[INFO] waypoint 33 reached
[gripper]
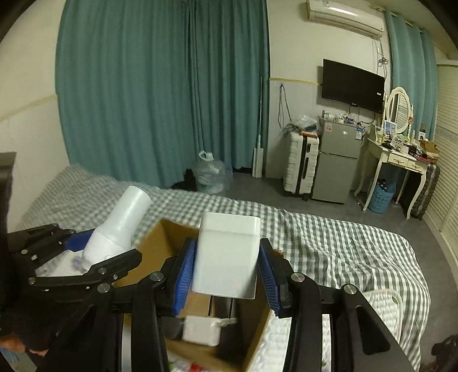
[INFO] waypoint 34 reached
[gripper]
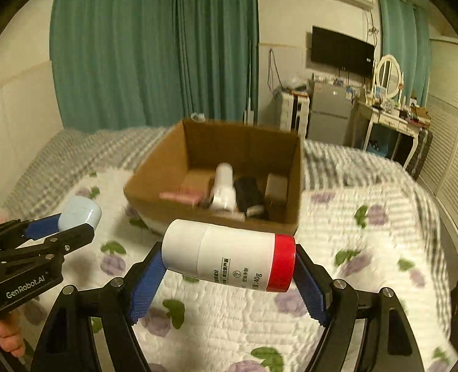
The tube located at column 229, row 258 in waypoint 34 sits 9 cm from the camera.
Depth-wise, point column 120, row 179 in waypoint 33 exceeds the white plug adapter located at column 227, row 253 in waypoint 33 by 114 cm.
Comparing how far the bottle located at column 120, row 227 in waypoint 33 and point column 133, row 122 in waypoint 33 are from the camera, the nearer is the bottle located at column 120, row 227 in waypoint 33.
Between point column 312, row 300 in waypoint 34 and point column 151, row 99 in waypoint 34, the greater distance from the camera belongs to point column 151, row 99 in waypoint 34.
